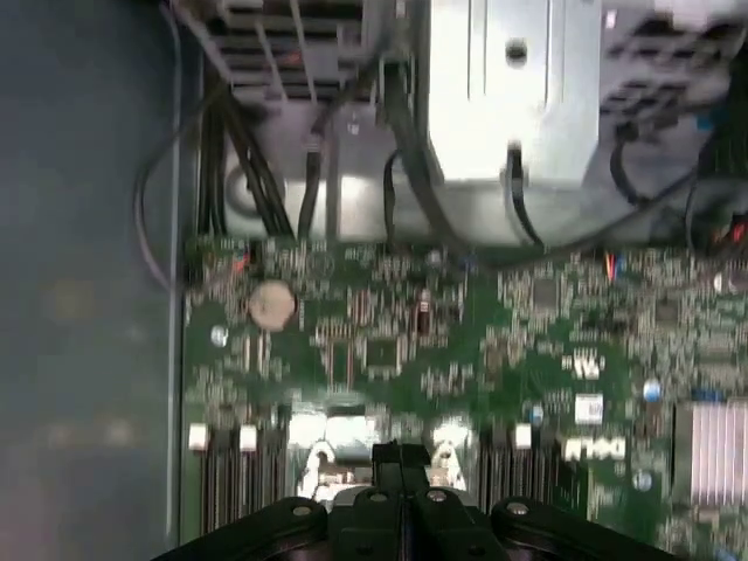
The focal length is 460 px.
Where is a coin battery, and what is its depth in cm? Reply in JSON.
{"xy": [271, 304], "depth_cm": 20.2}
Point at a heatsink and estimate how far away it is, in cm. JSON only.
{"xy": [713, 449], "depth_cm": 20.6}
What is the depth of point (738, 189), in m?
0.225
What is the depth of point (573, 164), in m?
0.128
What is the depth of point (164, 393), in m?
0.194
